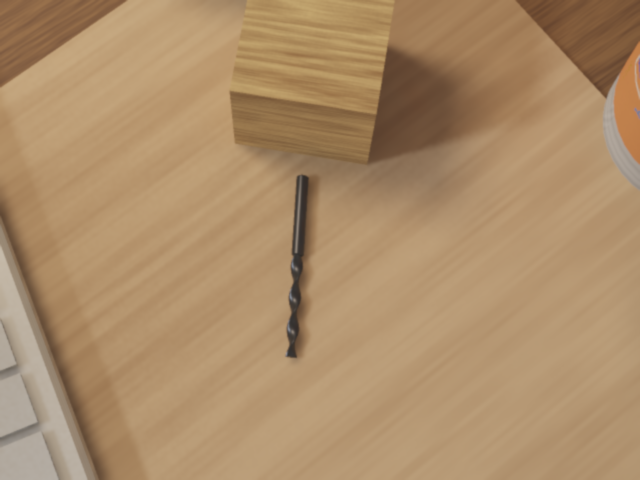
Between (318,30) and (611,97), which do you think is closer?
(318,30)

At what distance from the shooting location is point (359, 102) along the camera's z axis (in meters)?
0.38

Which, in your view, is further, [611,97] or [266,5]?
[611,97]

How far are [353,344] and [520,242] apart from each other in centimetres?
6.5

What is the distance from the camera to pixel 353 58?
0.38 m

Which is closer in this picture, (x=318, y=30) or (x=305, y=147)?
(x=318, y=30)

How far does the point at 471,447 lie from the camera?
0.39 m

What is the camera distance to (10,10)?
1.425 feet

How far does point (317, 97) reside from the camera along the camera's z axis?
14.89 inches

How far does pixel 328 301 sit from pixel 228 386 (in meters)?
0.04

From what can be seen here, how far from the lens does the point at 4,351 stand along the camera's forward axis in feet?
1.25

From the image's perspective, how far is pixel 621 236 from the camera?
0.41 metres

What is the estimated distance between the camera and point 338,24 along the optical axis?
15.16 inches

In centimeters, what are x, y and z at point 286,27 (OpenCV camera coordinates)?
(-1.0, -6.5, 38.4)

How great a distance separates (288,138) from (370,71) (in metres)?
0.04

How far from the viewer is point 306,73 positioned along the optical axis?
1.248 feet

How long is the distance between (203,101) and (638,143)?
0.14m

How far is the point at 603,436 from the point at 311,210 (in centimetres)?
11.8

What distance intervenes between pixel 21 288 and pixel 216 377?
0.219 feet

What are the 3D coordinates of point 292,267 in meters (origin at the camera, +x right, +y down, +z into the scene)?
(-0.009, 0.009, 0.407)

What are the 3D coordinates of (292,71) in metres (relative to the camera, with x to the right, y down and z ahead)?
(-0.008, -0.051, 0.380)
